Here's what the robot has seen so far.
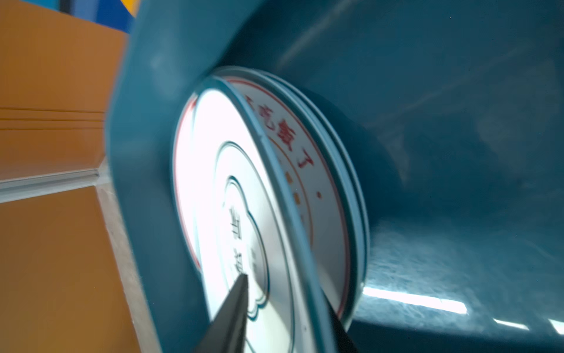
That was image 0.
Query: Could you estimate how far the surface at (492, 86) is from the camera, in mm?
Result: 74 millimeters
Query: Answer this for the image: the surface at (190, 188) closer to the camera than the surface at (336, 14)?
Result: no
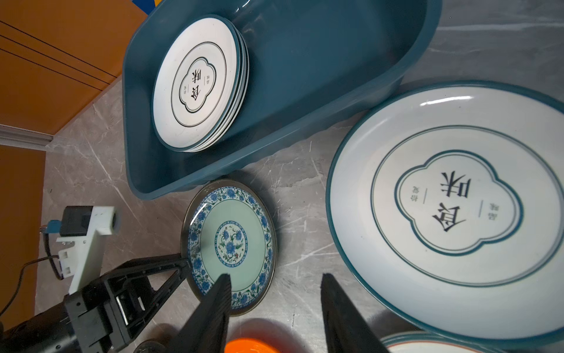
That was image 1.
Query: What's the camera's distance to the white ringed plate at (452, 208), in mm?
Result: 159 millimeters
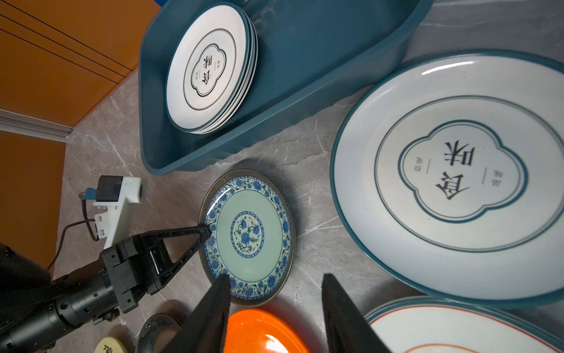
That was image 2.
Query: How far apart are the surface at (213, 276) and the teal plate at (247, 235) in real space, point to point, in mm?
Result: 71 millimeters
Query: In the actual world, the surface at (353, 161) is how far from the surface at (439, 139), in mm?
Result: 70 millimeters
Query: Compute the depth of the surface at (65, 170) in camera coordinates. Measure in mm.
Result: 632 millimeters
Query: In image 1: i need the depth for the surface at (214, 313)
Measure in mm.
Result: 71 millimeters
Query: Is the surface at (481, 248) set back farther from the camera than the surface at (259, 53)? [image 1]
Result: no
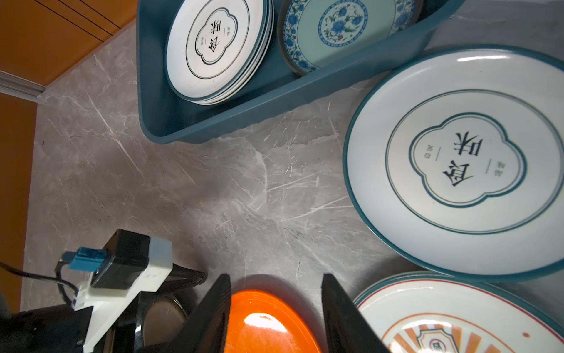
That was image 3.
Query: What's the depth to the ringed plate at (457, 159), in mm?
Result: 175 millimeters
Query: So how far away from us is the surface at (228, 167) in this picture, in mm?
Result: 282 millimeters
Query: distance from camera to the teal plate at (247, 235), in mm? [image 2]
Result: 256 millimeters
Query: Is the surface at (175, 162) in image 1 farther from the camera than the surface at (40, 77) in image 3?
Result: no
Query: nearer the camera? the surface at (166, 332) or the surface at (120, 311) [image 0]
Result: the surface at (166, 332)
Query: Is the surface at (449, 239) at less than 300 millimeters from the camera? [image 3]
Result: yes
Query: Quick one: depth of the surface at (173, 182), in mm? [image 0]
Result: 193 millimeters
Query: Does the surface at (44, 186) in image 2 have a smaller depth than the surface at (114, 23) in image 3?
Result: no
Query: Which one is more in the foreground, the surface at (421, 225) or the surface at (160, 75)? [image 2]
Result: the surface at (421, 225)
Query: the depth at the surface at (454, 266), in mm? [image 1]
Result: 153 millimeters
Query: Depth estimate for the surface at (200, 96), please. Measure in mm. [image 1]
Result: 281 millimeters
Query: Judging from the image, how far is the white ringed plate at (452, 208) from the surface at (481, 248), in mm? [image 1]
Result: 31 millimeters
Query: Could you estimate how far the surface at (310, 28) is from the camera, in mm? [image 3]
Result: 239 millimeters
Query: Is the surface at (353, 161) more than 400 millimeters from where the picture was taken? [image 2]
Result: no
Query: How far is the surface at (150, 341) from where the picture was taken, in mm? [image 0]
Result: 501 millimeters
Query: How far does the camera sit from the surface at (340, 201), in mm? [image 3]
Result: 216 millimeters
